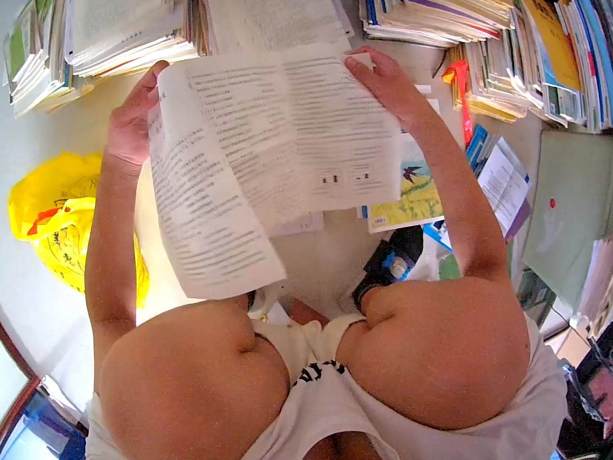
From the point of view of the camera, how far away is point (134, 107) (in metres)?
0.21

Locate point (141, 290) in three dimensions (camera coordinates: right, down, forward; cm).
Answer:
(-43.7, 16.6, 59.2)

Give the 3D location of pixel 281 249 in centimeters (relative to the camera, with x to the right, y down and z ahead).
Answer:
(-5.9, 4.6, 61.1)

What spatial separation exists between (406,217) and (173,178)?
0.45m

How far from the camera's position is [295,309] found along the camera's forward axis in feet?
2.22

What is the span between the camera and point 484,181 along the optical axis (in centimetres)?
54.6

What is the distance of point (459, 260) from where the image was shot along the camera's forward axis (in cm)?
37.3

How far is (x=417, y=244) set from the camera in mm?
599

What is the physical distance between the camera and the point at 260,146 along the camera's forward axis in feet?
0.92

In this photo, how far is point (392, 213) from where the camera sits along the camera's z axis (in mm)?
522

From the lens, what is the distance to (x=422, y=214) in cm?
53.1

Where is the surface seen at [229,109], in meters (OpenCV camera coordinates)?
(-0.079, -0.125, 0.244)

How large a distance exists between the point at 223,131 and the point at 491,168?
0.63 m

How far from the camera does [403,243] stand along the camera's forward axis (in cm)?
58.6

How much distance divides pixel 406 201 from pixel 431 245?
185mm
